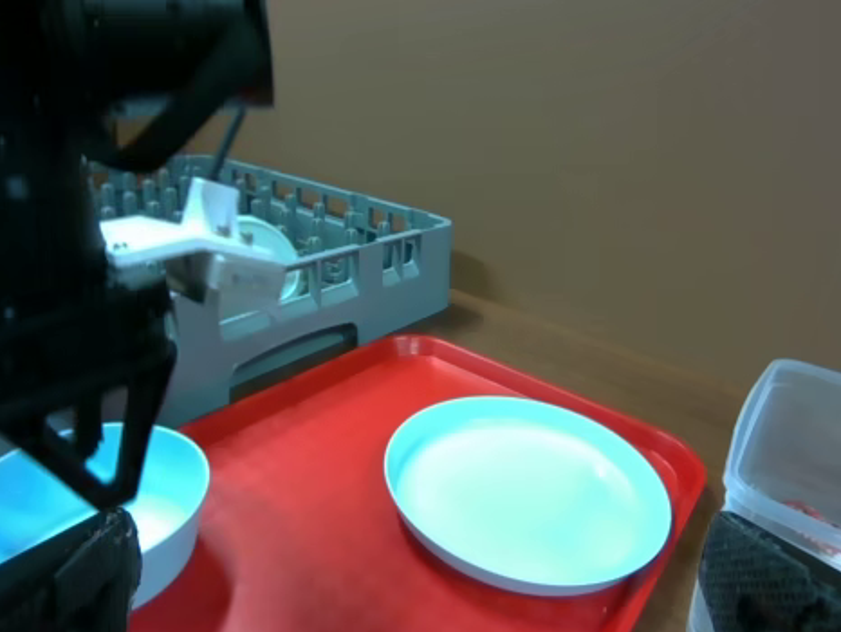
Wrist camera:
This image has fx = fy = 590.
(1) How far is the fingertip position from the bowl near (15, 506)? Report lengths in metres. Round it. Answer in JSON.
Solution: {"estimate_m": 0.31}
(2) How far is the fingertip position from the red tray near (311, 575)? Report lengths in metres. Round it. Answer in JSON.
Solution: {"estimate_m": 0.25}
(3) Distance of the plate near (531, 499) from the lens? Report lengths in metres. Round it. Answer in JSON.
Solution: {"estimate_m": 0.39}
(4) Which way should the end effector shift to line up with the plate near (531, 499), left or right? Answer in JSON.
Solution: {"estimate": "right"}
